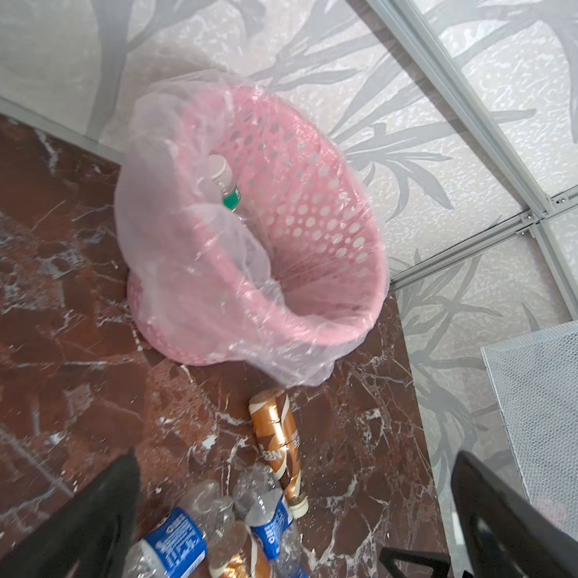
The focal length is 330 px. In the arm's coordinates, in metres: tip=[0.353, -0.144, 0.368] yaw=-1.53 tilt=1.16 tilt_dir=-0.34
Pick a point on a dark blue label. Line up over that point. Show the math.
Dark blue label: pixel (177, 540)
Going straight down, the gripper lands at: (62, 497)
Offset right in the image ~ 0.101 m
Offset up in the image ~ -0.036 m
Image right, in the arm's axes = (cos(yaw), sin(yaw)) = (cos(-1.53), sin(-1.53)) = (0.041, -0.999)
Image up, in the arm's axes = (-sin(yaw), cos(yaw)) = (0.999, 0.041)
Move = offset right * image right + offset up * image up = 0.101 * (0.041, -0.999) + (-0.036) * (0.999, 0.041) = (-0.032, -0.102) m
Goal = tip + move = (0.353, -0.144) + (-0.032, -0.102) = (0.321, -0.246) m
Length of the move = sqrt((-0.032)**2 + (-0.102)**2) = 0.107 m
Lined up to begin with (within 0.02 m)? 0.107 >= 0.02, so no
